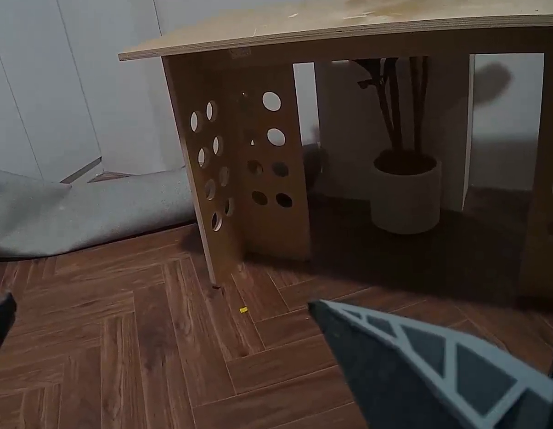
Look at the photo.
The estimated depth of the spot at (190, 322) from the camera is 49.4 in.
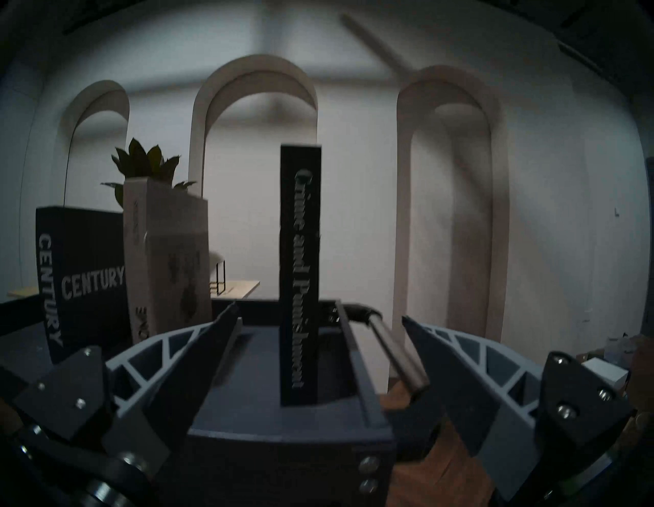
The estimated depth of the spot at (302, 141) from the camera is 65.5 in.
